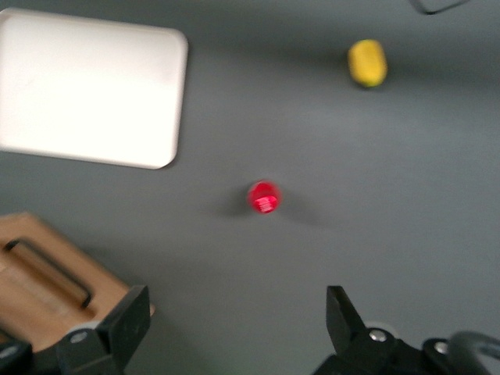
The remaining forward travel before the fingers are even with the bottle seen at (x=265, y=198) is 15.1 inches.
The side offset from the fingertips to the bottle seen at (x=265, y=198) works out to 1.1 inches right.
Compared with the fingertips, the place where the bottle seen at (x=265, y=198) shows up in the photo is higher.
